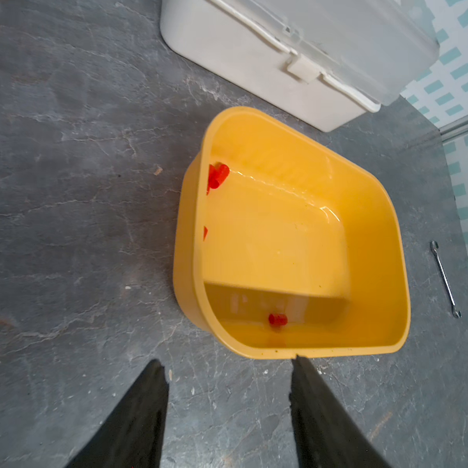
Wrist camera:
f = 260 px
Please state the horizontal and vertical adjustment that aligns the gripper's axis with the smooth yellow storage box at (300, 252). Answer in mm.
right by 82; down by 61
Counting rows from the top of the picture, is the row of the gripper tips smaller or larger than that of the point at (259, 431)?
smaller
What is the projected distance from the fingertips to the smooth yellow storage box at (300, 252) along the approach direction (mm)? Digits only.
176
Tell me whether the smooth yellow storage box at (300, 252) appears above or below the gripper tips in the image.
above
